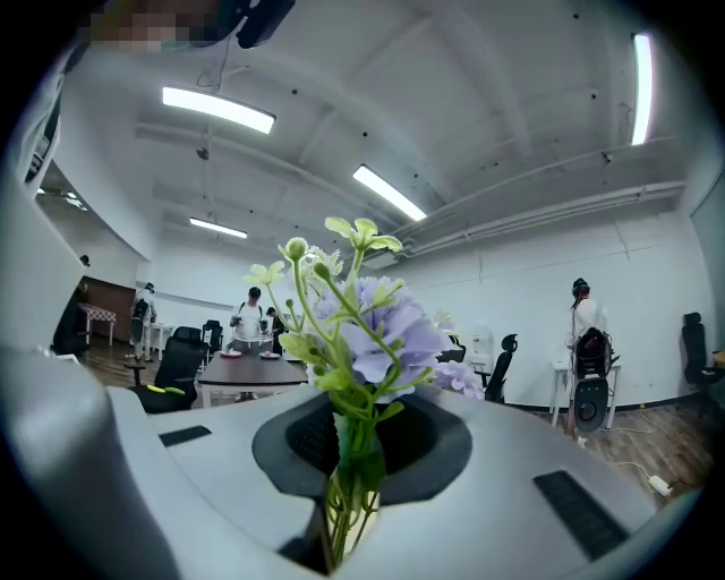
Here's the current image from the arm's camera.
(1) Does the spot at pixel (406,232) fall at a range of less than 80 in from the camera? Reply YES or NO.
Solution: NO
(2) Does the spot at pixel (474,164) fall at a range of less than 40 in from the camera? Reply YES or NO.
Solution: NO
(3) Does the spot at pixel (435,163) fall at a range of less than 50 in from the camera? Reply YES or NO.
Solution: NO
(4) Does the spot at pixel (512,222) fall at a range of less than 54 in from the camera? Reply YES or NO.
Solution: NO
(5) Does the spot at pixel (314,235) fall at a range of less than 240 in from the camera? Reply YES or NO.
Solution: YES
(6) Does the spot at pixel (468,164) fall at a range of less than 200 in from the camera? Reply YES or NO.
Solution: YES
